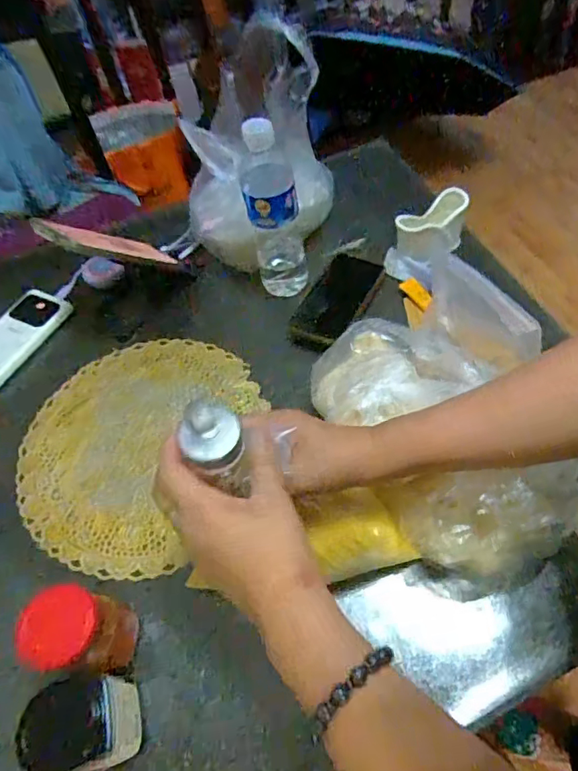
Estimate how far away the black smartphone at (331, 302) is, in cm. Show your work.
Opposite edges: (364, 258), (304, 347)
Actual size across the view ≈ 14.3 cm
Apparent size = √((364 - 304)² + (347 - 258)²) = 107 px
Focal length ≈ 510 px
Depth = focal length · actual size / apparent size = 510 · 14.3 / 107 = 68.2 cm
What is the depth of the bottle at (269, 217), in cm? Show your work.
Opposite edges: (254, 117), (290, 297)
Actual size across the view ≈ 22.6 cm
Apparent size = √((290 - 254)² + (297 - 117)²) = 184 px
Depth = focal length · actual size / apparent size = 510 · 22.6 / 184 = 62.6 cm
